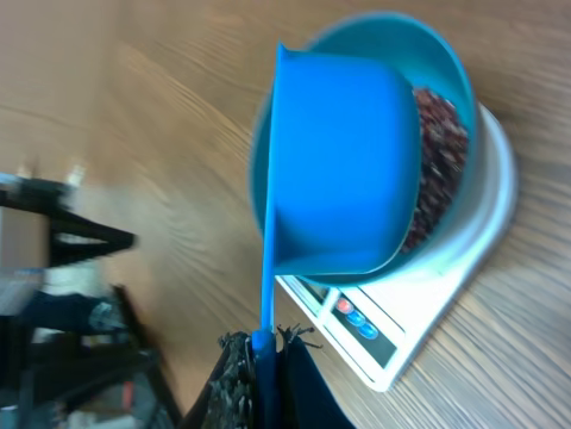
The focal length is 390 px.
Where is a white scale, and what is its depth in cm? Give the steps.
Location: (377, 317)
Edge pixels: (327, 338), (516, 179)
Apparent span = √((516 - 327)² + (338 - 179)²) = 247 px
Real span ≈ 19.2 cm
Depth = focal length × real span / apparent span = 390 × 19.2 / 247 = 30.3 cm
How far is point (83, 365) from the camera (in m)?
0.224
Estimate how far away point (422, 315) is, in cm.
27.1
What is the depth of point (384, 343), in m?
0.292
